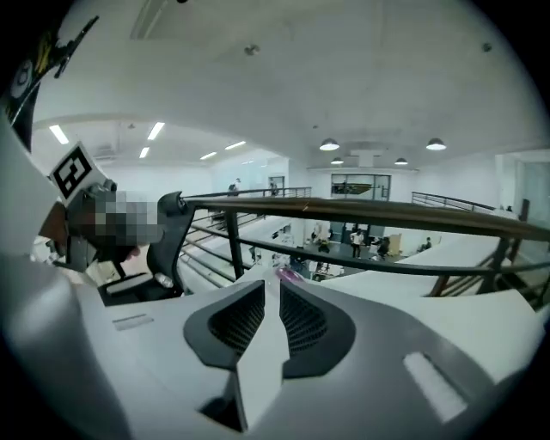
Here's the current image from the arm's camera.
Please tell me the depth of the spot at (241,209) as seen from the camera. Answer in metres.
Roughly 0.644 m.
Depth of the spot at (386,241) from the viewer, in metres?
Roughly 6.085 m.
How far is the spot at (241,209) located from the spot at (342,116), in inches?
Roughly 186.0 in.
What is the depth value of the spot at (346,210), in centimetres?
Roughly 39.4 cm.
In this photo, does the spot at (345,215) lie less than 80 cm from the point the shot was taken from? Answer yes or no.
Yes.
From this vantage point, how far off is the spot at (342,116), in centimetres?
Roughly 322.0 cm.
